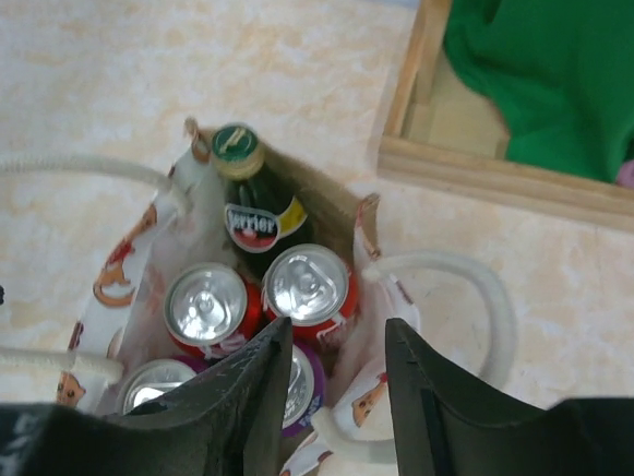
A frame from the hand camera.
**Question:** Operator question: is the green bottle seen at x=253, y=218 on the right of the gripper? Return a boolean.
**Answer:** False

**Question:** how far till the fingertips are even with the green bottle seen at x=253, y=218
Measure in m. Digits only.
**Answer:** 0.121

